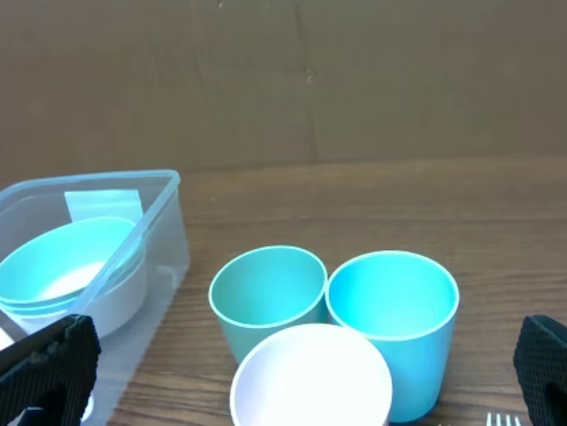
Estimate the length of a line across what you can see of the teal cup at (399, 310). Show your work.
Real span ~ 8.8 cm
Edge pixels: (367, 253), (441, 383)
Apparent span = sqrt((441 - 367)**2 + (383 - 253)**2) = 150 px
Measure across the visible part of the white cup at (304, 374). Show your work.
Real span ~ 7.4 cm
Edge pixels: (235, 374), (389, 374)
Apparent span = 389 - 235 = 154 px
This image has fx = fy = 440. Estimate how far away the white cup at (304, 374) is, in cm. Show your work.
Distance from the camera = focal length * real span / apparent span = 440 * 7.4 / 154 = 21.1 cm
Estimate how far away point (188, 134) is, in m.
0.650
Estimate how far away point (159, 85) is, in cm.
62.2
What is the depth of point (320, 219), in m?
0.503
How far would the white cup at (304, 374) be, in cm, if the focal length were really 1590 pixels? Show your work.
Distance from the camera = focal length * real span / apparent span = 1590 * 7.4 / 154 = 76.4 cm
